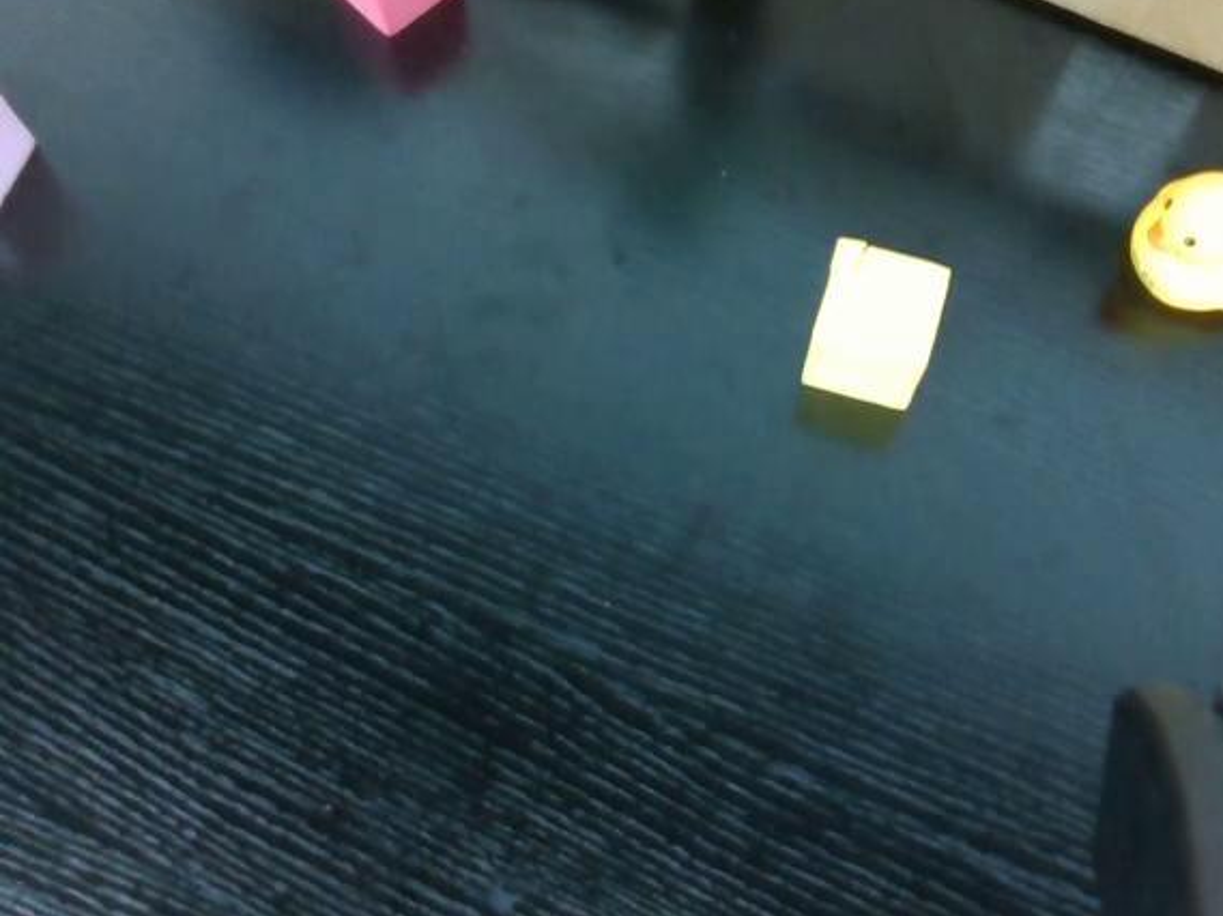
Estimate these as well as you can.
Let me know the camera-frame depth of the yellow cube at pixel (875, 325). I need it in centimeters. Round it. ~39 centimeters.
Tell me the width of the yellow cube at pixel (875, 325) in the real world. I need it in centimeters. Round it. ~3 centimeters.
